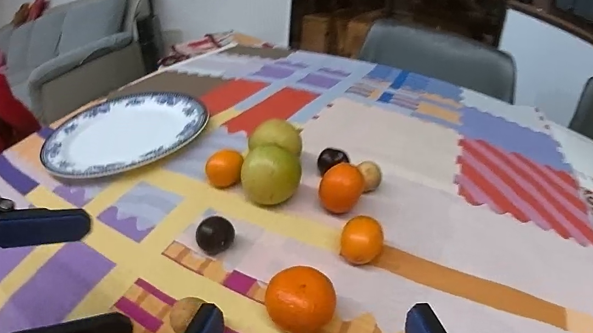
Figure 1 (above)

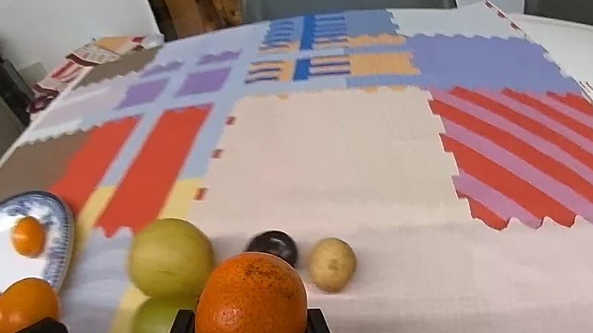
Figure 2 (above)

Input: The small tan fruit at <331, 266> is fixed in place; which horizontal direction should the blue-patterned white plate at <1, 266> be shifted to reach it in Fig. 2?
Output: right
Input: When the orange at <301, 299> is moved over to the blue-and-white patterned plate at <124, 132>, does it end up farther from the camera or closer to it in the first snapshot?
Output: farther
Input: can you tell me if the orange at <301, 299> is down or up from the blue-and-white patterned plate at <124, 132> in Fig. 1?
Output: down
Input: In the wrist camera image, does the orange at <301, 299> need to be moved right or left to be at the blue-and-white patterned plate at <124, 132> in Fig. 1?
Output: left
